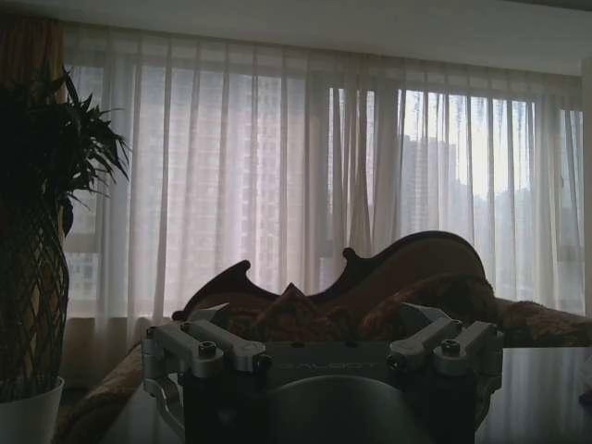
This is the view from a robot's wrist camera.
Query: What's the distance to the point at [326, 20] from the camera position?
Result: In this image, the depth of the point at [326, 20] is roughly 2.04 m.
Query: depth from camera for the point at [189, 33]
Result: The scene depth at the point at [189, 33] is 2.28 m.
Query: How far is the point at [480, 280] from me, looking through this camera?
Result: The point at [480, 280] has a depth from the camera of 1.76 m.
Query: Can you tell how far the point at [179, 52] is from the camera?
Result: The estimated depth of the point at [179, 52] from the camera is 2.42 m.
